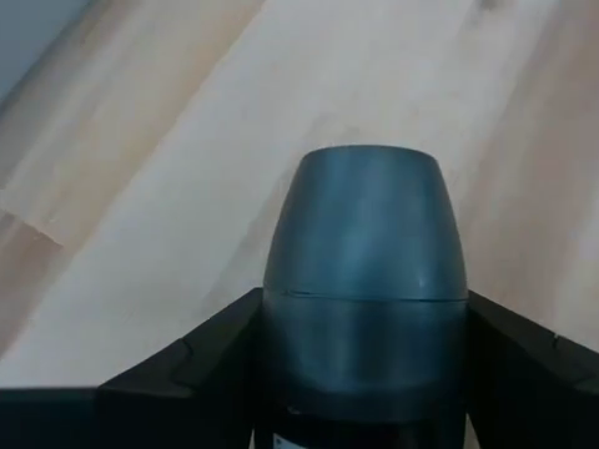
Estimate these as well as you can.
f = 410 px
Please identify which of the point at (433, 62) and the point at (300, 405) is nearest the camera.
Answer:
the point at (300, 405)
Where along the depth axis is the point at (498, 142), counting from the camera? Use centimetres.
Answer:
approx. 12.8 cm
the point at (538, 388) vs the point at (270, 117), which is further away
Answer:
the point at (270, 117)
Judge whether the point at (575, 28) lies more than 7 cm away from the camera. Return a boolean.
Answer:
true
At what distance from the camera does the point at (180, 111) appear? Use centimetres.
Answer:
approx. 14.3 cm
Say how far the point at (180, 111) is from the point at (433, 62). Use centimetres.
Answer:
approx. 9.1 cm
